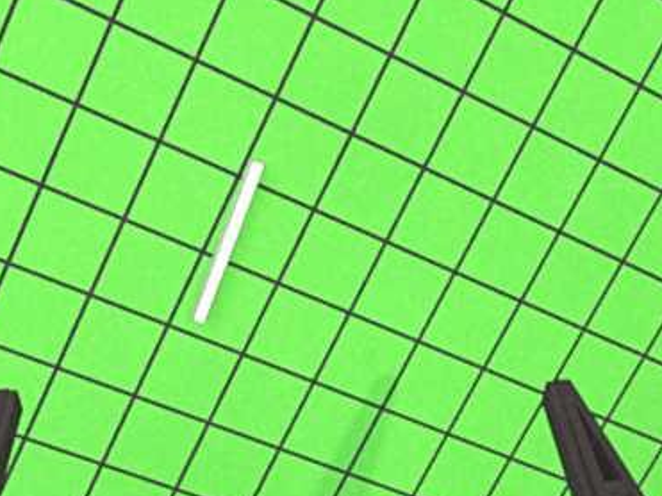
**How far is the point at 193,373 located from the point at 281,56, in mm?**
roughly 72 millimetres

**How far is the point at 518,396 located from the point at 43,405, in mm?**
roughly 111 millimetres

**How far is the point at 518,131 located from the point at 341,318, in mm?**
roughly 57 millimetres

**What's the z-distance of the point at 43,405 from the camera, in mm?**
The depth is 192 millimetres.

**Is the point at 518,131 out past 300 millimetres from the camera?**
no

